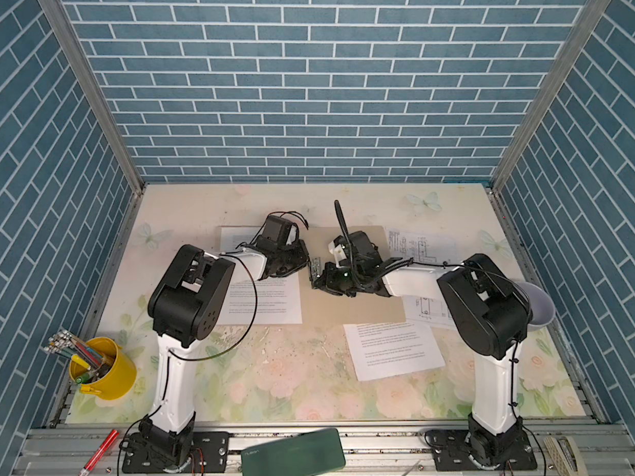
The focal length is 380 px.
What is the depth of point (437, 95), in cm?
103.2
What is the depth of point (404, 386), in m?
0.842
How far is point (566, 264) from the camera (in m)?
0.956
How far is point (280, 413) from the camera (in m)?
0.800
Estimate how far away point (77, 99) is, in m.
0.960
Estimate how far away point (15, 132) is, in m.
0.747
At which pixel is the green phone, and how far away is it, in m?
(311, 453), 0.736 m
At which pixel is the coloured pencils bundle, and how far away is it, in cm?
(86, 363), 75.6 cm
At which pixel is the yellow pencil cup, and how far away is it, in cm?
(101, 369), 73.2 cm
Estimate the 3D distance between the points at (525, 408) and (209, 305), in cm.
72.1
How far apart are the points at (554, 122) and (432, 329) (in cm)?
64.5
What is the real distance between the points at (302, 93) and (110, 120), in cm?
55.1
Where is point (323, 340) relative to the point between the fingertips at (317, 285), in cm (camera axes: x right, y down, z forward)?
1.3, 11.8, -8.6
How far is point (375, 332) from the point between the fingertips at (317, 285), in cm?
18.6
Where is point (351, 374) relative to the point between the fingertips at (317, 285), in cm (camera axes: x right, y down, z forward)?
7.3, 17.8, -13.8
